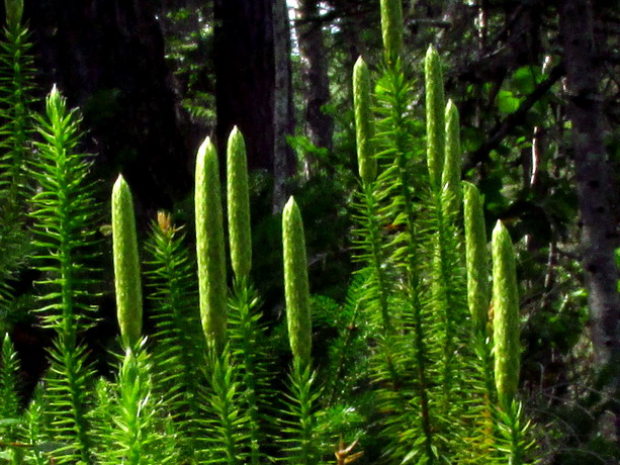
sensor-to-pale green cone at column 209, row 247 distance (cm): 20.2
the spot at pixel column 412, row 366 distance from lens (cm): 22.9
the spot at pixel column 394, row 360 to the pale green cone at column 209, row 247 straight line (cm): 4.5
distance from camera to the spot at pixel column 65, row 243 (cm): 21.8
distance from camera to the spot at pixel column 178, row 331 (cm): 24.5
